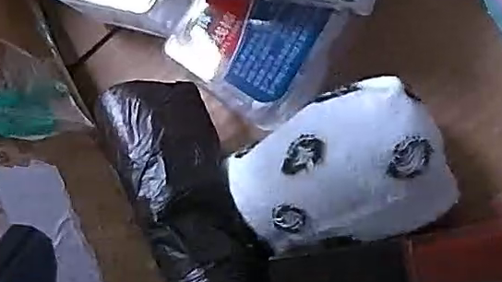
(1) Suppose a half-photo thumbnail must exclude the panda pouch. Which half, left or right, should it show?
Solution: left
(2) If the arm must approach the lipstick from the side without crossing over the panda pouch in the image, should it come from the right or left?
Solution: right
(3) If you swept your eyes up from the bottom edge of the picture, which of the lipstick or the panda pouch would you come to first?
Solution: the lipstick
